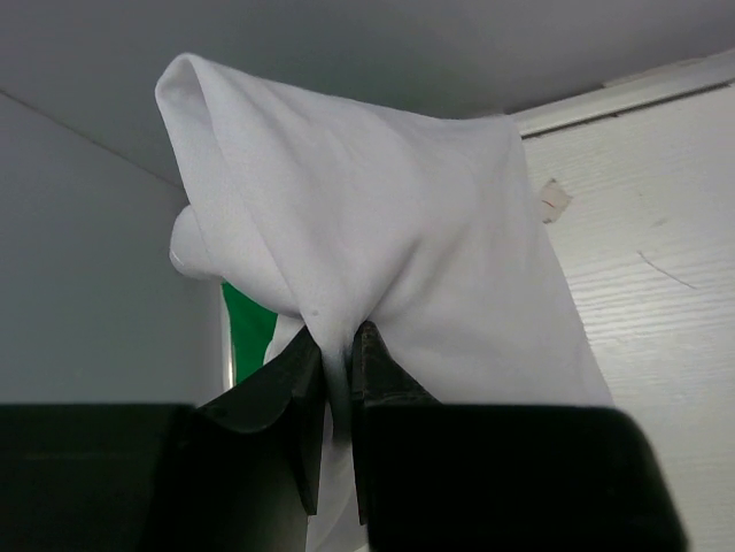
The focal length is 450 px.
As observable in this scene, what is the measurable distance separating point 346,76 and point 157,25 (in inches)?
4.51

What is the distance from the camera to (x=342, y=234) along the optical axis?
136 millimetres

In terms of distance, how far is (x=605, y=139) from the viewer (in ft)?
1.033

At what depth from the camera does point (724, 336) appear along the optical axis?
270 mm

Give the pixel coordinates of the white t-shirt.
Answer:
(379, 207)

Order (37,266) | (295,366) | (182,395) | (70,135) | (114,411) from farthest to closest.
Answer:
1. (182,395)
2. (70,135)
3. (37,266)
4. (295,366)
5. (114,411)

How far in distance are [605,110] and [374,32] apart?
0.179m

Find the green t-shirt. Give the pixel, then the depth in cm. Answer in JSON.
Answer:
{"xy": [247, 323], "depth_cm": 34.7}

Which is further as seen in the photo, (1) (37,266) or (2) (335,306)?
(1) (37,266)

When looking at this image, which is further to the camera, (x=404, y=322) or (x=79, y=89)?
(x=79, y=89)

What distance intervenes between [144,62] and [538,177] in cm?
26.9

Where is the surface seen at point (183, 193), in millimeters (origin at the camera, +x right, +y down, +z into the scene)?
(-166, -82, 424)

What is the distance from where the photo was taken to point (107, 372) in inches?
12.19

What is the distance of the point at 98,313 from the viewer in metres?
0.311

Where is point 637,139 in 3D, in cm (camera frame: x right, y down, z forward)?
(19.3, -9.7, 30.8)

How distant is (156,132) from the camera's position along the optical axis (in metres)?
0.331

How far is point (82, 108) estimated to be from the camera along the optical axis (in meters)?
0.295

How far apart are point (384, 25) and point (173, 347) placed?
28.7cm

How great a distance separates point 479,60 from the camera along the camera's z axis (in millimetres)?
295
